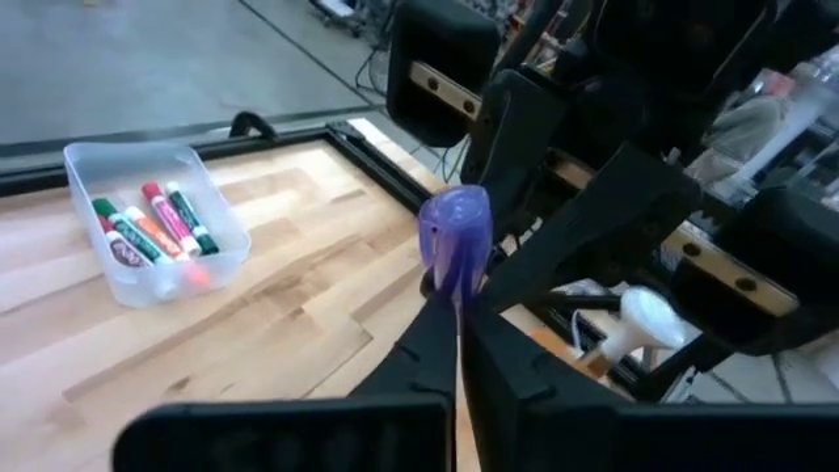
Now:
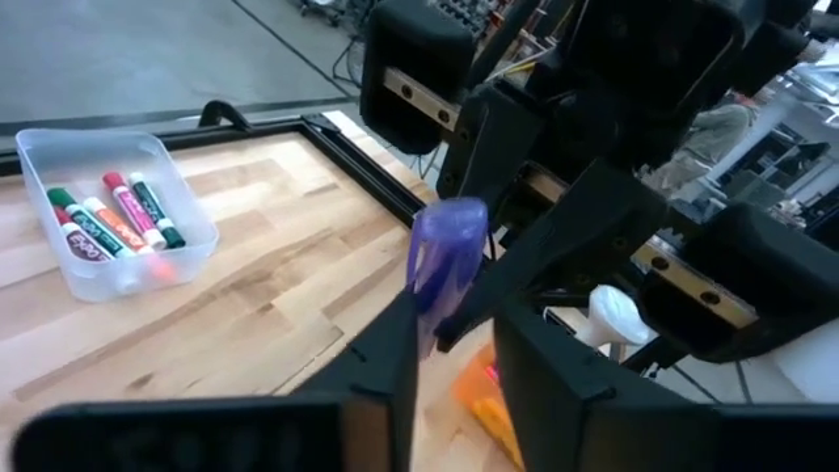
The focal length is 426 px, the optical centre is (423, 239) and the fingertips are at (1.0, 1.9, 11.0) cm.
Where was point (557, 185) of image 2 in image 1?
[585, 172]
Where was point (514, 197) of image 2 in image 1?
[539, 185]
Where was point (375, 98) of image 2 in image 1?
[401, 92]
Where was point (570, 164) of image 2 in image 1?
[597, 150]
